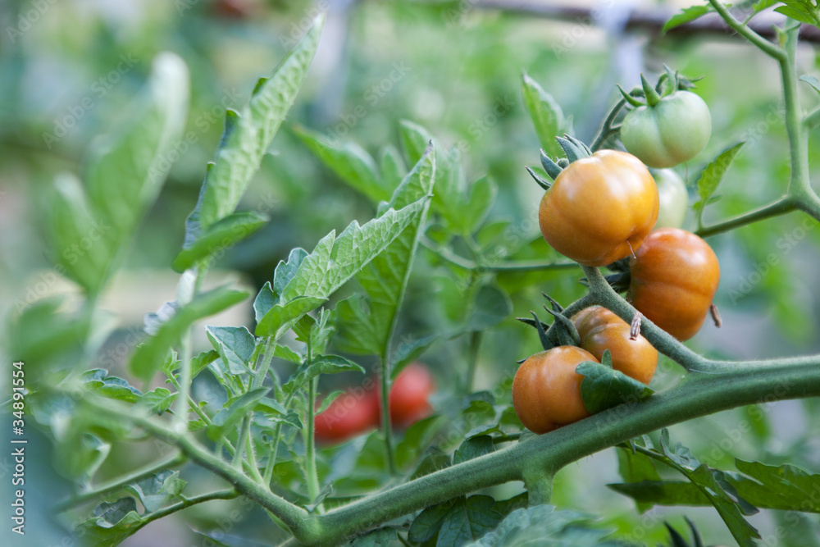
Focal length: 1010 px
The thick green stem located at [794, 118] or the cluster of tomatoes located at [613, 234], which one's closer? Answer: the cluster of tomatoes
Estimate depth: the green unripe tomato located at [667, 129]. Measure in inches. Answer: 18 in
Give me the depth of the yellow-orange tomato located at [599, 208]. Measure in inches. Answer: 16 in
How far off is the point at [69, 227] from whoever took this picture, in inches? Answer: 14 in
Where along the depth axis is the serrated green leaf located at [120, 179], counting from the camera, in inches? Answer: 14 in
